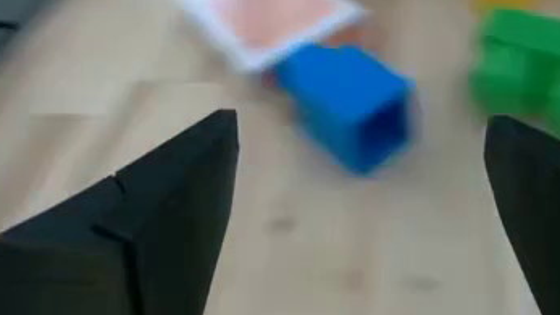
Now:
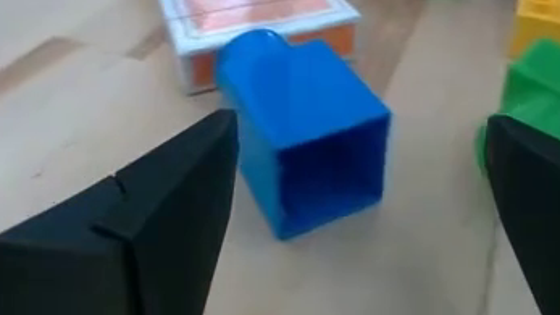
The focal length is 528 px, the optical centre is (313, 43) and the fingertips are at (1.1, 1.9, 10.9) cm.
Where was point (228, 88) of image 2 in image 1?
[296, 90]
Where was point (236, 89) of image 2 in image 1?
[303, 90]
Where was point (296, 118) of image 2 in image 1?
[349, 100]
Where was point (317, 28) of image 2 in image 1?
[336, 27]
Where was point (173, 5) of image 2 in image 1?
[222, 37]
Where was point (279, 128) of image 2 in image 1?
[341, 109]
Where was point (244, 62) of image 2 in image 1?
[303, 70]
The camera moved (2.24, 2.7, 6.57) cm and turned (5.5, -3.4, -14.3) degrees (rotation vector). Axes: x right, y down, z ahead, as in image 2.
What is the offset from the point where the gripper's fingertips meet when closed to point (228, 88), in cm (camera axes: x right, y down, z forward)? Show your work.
In image 1: (296, 90)
Lens distortion: small
With the camera's turn undone = (296, 90) rotated by (-5.5, 3.4, 14.3) degrees = (309, 139)
Disparity in x = 309 - 228 = 81 px
Pixels from centre = 309 - 313 = -4 px
Depth = (focal length * move right - pixels from centre * move ahead) / disparity = (528 * 2.24 - (-4) * 6.57) / 81 = (1182.72 - (-26.28)) / 81 = 1209 / 81 = 14.9 cm
Right of the camera = (x - centre x) * depth / focal length = (228 - 313) * 14.9 / 528 = -2.4 cm
Down from the camera = (y - centre y) * depth / focal length = (88 - 43) * 14.9 / 528 = 1.3 cm
From the fingertips = (right, down, depth) - fingertips = (-2.4, 1.3, 14.9) - (1.1, 1.9, 10.9) = (-3.5, -0.6, 4.0) cm
If I closed now, would that point be between the fingertips? no
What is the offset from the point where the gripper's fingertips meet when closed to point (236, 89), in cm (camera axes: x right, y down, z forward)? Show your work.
In image 1: (303, 90)
Lens distortion: small
With the camera's turn undone = (303, 90) rotated by (-5.5, 3.4, 14.3) degrees = (316, 141)
Disparity in x = 316 - 236 = 80 px
Pixels from centre = 316 - 313 = 3 px
Depth = (focal length * move right - pixels from centre * move ahead) / disparity = (528 * 2.24 - 3 * 6.57) / 80 = (1182.72 - 19.71) / 80 = 1163.01 / 80 = 14.5 cm
Right of the camera = (x - centre x) * depth / focal length = (236 - 313) * 14.5 / 528 = -2.1 cm
Down from the camera = (y - centre y) * depth / focal length = (89 - 43) * 14.5 / 528 = 1.3 cm
From the fingertips = (right, down, depth) - fingertips = (-2.1, 1.3, 14.5) - (1.1, 1.9, 10.9) = (-3.2, -0.6, 3.6) cm
If I closed now, would that point be between the fingertips? no
